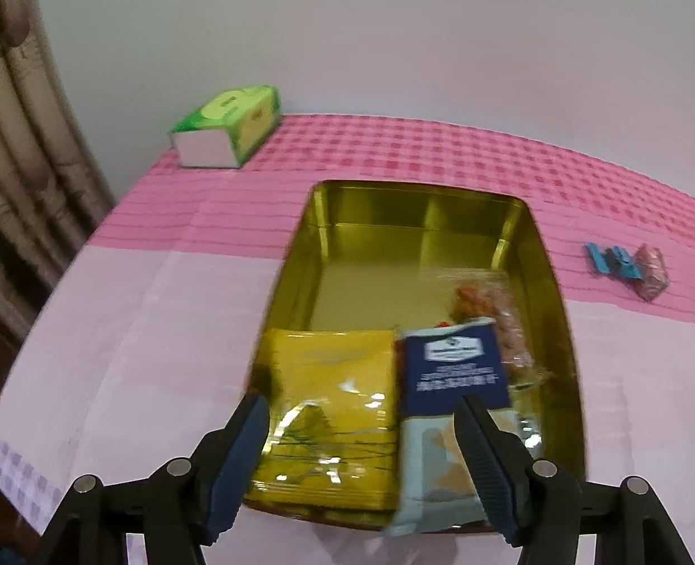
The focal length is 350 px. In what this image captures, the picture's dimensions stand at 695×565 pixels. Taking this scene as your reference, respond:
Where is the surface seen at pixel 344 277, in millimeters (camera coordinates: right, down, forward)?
(-3, -4, 267)

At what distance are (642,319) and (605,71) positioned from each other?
349 mm

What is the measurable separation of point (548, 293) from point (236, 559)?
0.843ft

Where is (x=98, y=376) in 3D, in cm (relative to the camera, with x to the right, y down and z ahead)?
(-20.3, 7.2, 22.0)

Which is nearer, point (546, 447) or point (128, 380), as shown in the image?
point (546, 447)

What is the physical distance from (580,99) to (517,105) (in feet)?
0.33

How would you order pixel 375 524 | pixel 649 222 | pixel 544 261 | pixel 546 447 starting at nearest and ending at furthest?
pixel 375 524
pixel 546 447
pixel 544 261
pixel 649 222

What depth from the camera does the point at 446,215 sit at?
0.28 meters

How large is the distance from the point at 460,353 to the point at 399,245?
0.427 feet

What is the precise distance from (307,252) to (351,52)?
1.074 ft

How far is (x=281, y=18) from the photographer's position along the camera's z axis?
371 mm

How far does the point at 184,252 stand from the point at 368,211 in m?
0.18

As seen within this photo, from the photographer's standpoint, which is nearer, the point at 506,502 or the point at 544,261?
the point at 506,502

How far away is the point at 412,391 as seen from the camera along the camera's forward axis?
0.533 feet

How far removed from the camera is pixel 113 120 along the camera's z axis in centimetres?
53.3

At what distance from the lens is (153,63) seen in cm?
43.5

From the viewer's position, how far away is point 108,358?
0.23m

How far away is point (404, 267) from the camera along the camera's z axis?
0.888ft

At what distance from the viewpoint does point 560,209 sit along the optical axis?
319mm

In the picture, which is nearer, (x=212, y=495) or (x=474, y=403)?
(x=212, y=495)

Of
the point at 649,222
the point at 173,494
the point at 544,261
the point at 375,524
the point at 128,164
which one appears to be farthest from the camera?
the point at 128,164

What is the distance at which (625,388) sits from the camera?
189 millimetres

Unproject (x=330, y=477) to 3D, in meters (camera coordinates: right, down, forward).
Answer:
(-0.009, 0.092, 0.145)
